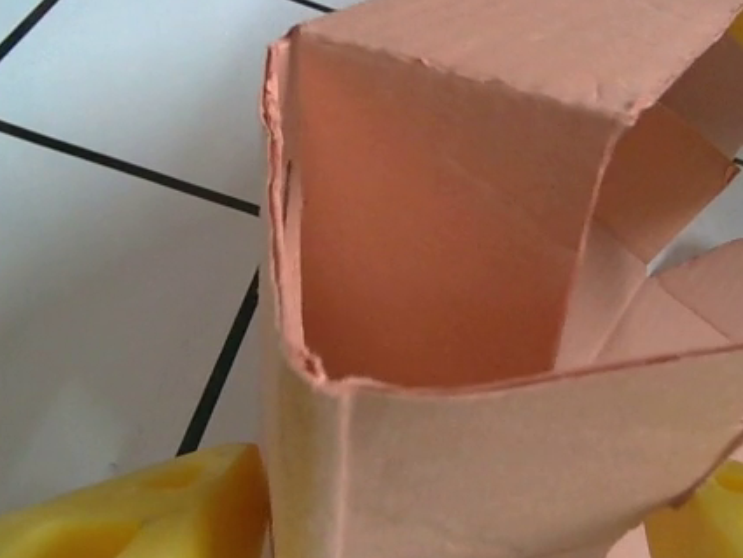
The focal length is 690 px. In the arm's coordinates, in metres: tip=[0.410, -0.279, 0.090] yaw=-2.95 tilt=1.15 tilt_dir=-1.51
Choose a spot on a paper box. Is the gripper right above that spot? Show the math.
Paper box: at (450, 154)
Spot straight below the gripper: (456, 479)
Offset right in the picture ≈ -0.015 m
Offset up in the picture ≈ 0.014 m
Picture right, in the arm's axes = (cos(yaw), sin(yaw)) = (cos(-2.95), sin(-2.95)) = (-0.982, -0.190)
Picture up, in the arm's axes = (-sin(yaw), cos(yaw)) = (0.190, -0.982)
Move = offset right × picture right + offset up × picture up = -0.015 × (-0.982, -0.190) + 0.014 × (0.190, -0.982) = (0.017, -0.011) m
Goal = tip + move = (0.410, -0.279) + (0.017, -0.011) = (0.427, -0.290) m
Length of the move = √(0.017² + (-0.011)²) = 0.02025 m
Lined up (within 0.02 m)? 0.02025 ≥ 0.02, so no
